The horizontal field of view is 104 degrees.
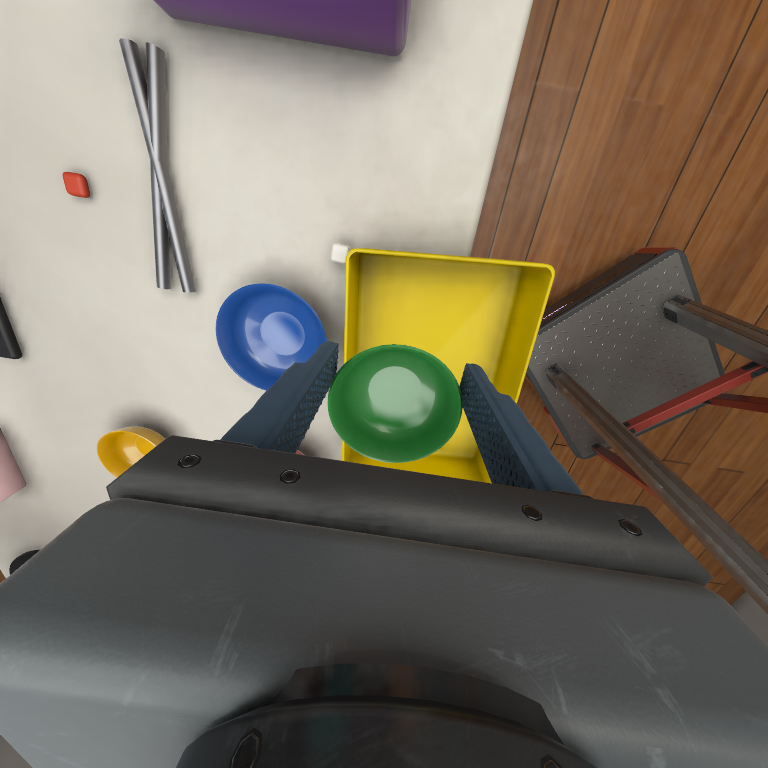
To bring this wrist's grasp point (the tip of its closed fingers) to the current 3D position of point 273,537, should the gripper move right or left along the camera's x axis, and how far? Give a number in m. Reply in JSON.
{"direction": "left", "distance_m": 0.031}

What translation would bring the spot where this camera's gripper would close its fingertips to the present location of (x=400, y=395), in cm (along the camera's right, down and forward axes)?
(0.2, 1.9, 1.9)

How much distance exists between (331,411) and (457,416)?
8.5 centimetres

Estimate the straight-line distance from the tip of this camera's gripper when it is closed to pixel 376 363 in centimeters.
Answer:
1.8

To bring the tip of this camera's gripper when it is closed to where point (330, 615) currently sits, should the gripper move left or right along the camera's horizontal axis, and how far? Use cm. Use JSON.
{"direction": "left", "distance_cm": 1.9}

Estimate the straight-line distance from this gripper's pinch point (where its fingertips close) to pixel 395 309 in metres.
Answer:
0.231

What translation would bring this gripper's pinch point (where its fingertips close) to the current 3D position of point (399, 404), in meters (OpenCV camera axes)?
(0.001, 0.026, 0.022)

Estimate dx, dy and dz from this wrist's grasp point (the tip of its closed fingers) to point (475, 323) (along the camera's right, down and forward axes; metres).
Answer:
(0.118, -0.075, 0.213)

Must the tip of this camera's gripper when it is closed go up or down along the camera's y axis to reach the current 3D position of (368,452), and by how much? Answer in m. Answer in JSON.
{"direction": "down", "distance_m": 0.060}

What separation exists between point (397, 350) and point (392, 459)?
0.260ft

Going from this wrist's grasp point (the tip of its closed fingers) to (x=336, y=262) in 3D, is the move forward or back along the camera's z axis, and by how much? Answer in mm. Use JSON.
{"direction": "forward", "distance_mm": 193}

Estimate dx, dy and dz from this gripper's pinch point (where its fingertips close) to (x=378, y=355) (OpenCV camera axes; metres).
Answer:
(-0.015, -0.009, 0.001)

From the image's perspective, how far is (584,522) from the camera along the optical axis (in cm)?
7.1

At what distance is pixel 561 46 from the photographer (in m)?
0.837

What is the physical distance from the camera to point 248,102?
13.20 inches

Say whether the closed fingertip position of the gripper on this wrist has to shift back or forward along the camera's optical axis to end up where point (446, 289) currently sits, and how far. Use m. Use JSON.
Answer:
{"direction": "forward", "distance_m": 0.196}

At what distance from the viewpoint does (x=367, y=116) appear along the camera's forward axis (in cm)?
33.5

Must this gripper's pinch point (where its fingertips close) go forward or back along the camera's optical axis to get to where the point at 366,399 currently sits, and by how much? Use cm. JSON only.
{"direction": "forward", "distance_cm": 2.0}

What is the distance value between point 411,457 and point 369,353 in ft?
0.269

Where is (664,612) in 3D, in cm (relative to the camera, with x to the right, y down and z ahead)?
(5.0, 4.1, 5.3)
